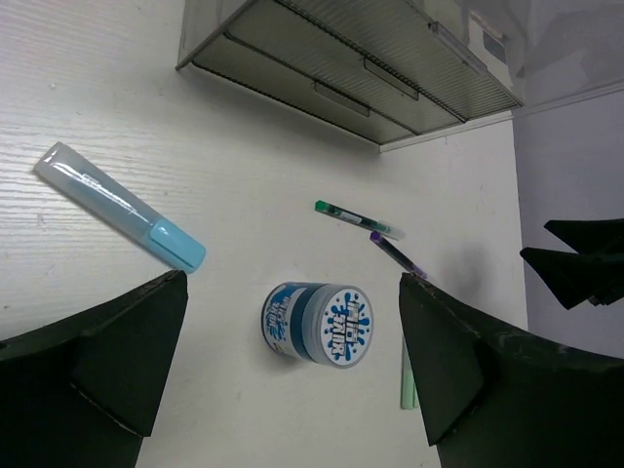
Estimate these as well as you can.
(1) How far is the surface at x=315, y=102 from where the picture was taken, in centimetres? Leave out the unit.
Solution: 34.6
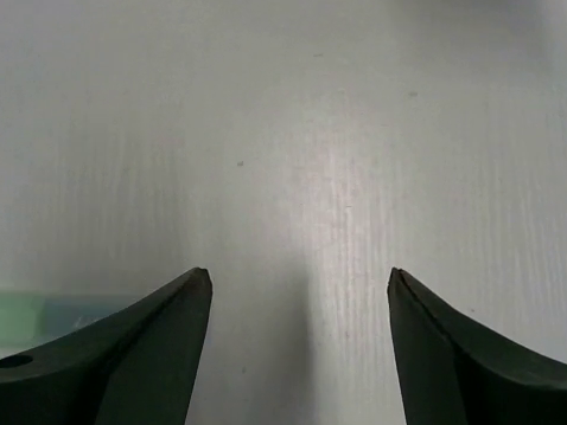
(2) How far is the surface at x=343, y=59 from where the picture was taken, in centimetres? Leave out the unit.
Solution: 24.2
